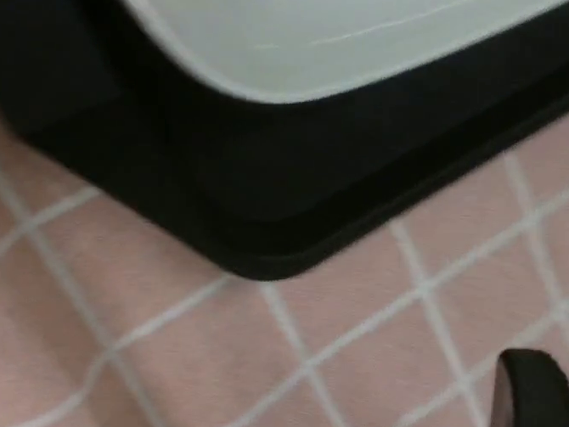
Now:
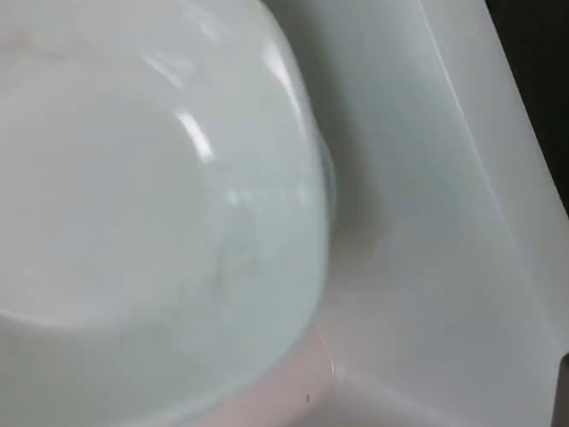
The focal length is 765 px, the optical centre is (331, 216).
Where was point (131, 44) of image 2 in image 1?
out of view
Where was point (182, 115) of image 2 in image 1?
out of view
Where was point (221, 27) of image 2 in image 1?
out of view
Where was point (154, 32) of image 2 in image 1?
out of view
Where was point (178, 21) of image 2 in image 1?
out of view
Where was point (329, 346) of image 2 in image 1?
out of view
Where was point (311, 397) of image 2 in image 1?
out of view
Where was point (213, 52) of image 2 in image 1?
out of view
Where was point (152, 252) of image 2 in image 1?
out of view
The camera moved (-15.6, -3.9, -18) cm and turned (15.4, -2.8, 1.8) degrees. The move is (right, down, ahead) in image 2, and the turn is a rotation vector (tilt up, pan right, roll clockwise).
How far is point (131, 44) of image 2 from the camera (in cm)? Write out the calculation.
In image 1: out of view, so can't triangulate
Depth ≈ 19.3 cm
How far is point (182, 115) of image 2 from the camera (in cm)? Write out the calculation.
In image 1: out of view, so can't triangulate
Depth ≈ 20.7 cm
